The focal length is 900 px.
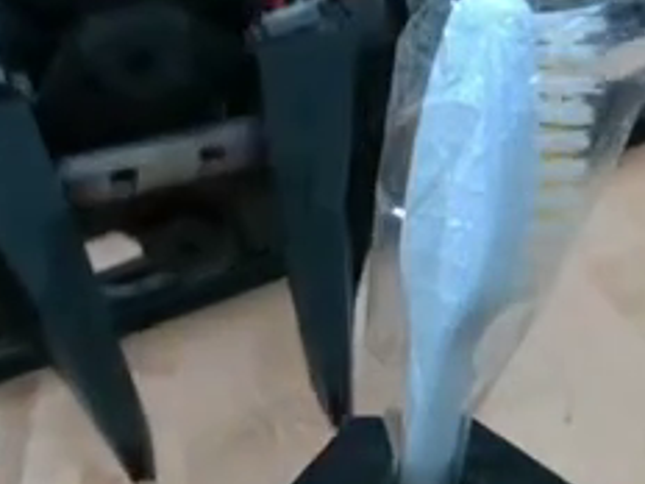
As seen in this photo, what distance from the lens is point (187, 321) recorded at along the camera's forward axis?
1.933 ft

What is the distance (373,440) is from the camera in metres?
0.10

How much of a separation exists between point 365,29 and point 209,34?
0.04 metres

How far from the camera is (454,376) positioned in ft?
0.31

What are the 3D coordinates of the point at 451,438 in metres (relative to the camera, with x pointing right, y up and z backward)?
(0.013, -0.021, -0.093)

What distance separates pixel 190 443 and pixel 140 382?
8.4cm

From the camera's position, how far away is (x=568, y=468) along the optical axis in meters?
0.37

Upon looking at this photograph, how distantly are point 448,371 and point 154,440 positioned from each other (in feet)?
1.36

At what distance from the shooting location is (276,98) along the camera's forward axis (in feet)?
0.59

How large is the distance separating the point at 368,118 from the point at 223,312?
0.41m

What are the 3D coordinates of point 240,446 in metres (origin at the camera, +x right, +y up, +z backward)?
(-0.042, -0.104, -0.455)

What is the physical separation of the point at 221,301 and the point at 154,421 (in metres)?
0.12

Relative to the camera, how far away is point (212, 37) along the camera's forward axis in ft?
0.66

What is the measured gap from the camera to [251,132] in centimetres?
20.3

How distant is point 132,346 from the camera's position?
1.908ft

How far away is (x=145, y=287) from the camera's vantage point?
0.59 m

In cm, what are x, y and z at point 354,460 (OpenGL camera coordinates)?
(0.3, -2.2, -9.0)

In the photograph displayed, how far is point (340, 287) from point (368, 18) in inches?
2.36
